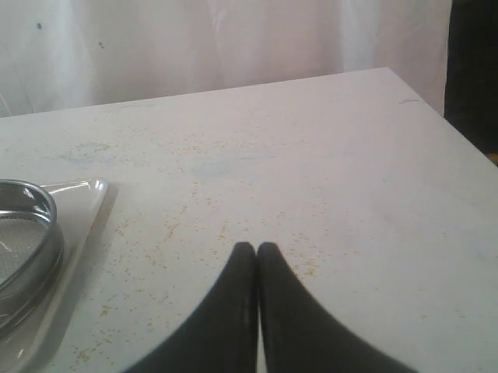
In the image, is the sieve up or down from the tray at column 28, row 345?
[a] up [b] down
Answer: a
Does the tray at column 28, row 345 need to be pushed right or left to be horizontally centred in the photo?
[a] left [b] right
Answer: b
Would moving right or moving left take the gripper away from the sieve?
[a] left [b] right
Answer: b
